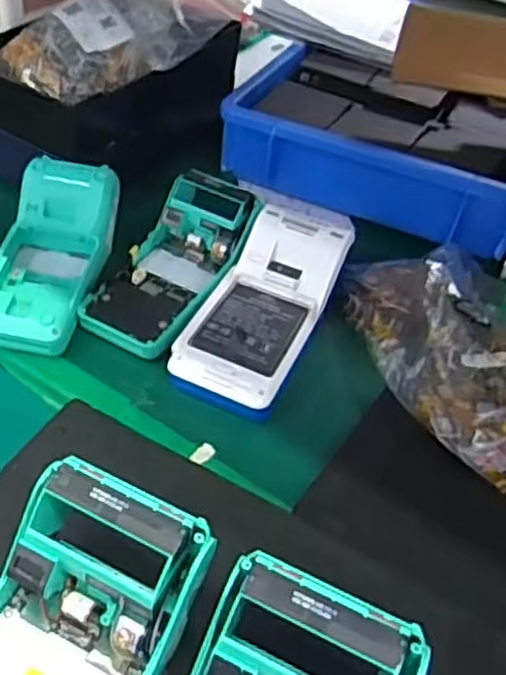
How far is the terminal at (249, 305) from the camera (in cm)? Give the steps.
Opposite edges: (313, 206), (209, 396)
Real size ~ 16.1 cm
Size in pixels = sqrt((313 - 209)**2 + (396 - 206)**2) = 217 px
Focal length ~ 720 px
Distance = focal length * real size / size in pixels = 720 * 16.1 / 217 = 53.4 cm
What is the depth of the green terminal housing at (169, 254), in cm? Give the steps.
Opposite edges: (233, 183), (111, 345)
Real size ~ 16.2 cm
Size in pixels = sqrt((233 - 111)**2 + (345 - 183)**2) = 203 px
Distance = focal length * real size / size in pixels = 720 * 16.2 / 203 = 57.5 cm
